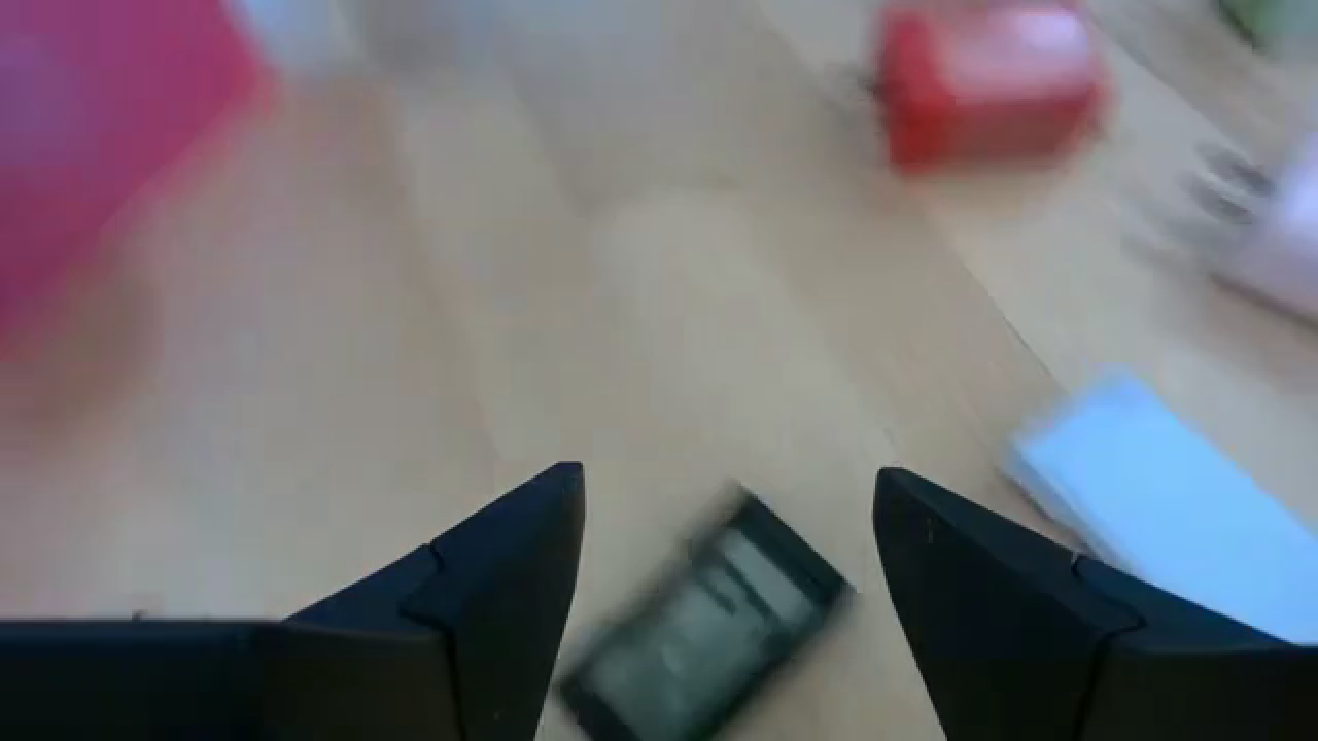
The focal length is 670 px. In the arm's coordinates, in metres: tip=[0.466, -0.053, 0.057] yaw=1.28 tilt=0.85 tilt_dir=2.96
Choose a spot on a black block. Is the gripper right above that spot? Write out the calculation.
Black block: at (707, 632)
Going straight down, the gripper lands at: (735, 560)
Offset right in the image ≈ -0.007 m
Offset up in the image ≈ -0.016 m
Image right, in the arm's axes = (cos(yaw), sin(yaw)) = (cos(1.28), sin(1.28)) = (0.287, 0.958)
Image up, in the arm's axes = (-sin(yaw), cos(yaw)) = (-0.958, 0.287)
Move = offset right * image right + offset up * image up = -0.007 * (0.287, 0.958) + (-0.016) * (-0.958, 0.287) = (0.013, -0.011) m
Goal = tip + move = (0.466, -0.053) + (0.013, -0.011) = (0.479, -0.064) m
Distance to move = sqrt(0.013^2 + (-0.011)^2) = 0.017 m
Lined up (within 0.02 m)? 0.017 < 0.02, so yes
